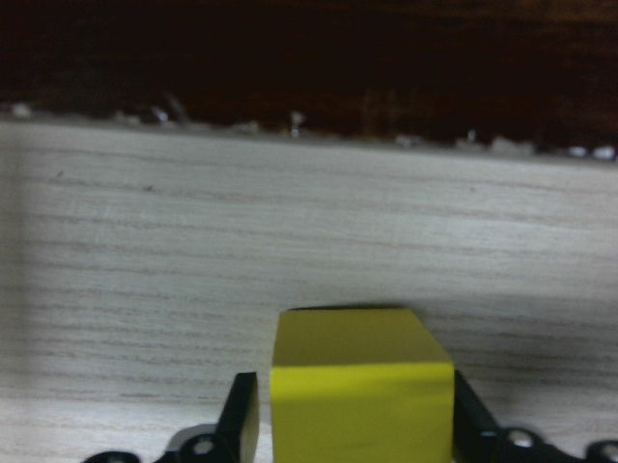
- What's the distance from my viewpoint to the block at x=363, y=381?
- 108 mm
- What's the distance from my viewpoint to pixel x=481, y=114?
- 124 mm
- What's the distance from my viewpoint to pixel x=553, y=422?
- 161 mm
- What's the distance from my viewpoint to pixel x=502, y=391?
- 155 mm
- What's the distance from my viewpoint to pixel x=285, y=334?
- 124 mm
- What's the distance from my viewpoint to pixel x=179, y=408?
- 153 mm
